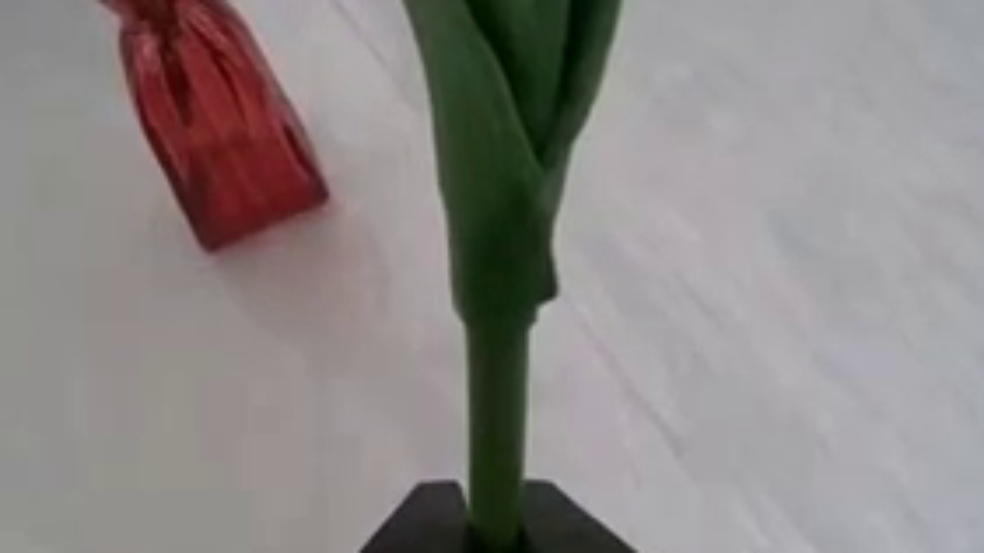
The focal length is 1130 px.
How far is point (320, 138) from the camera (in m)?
0.45
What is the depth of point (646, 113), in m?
0.41
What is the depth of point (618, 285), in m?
0.37
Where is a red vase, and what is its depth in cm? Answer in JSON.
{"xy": [218, 124], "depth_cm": 39.4}
